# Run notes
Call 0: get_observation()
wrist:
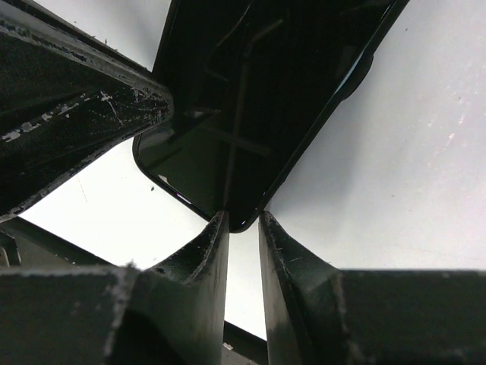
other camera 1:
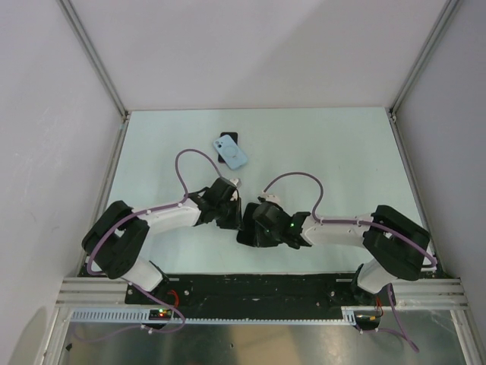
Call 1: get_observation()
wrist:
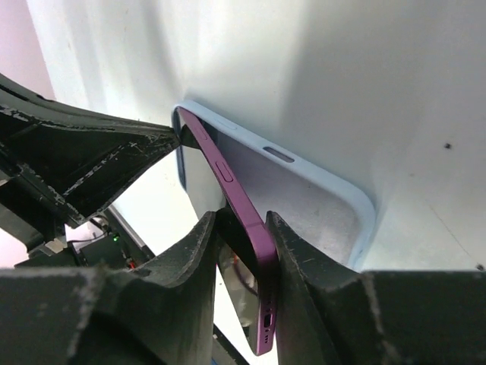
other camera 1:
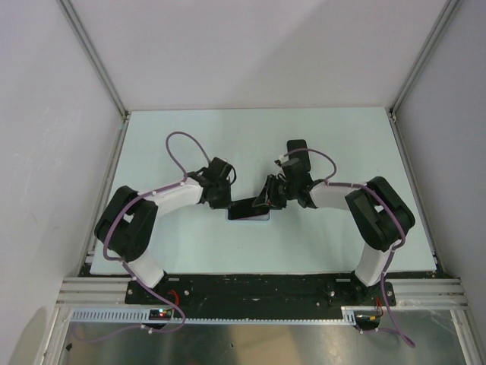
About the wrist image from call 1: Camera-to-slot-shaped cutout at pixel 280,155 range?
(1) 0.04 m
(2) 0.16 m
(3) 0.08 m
2
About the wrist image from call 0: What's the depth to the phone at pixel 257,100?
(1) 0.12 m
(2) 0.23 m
1
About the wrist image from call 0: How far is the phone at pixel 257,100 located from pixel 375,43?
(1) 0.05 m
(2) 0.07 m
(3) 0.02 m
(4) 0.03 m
1
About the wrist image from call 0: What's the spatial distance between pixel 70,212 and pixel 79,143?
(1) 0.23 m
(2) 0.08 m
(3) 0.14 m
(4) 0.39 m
3
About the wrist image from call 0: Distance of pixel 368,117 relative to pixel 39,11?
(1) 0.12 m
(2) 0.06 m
1
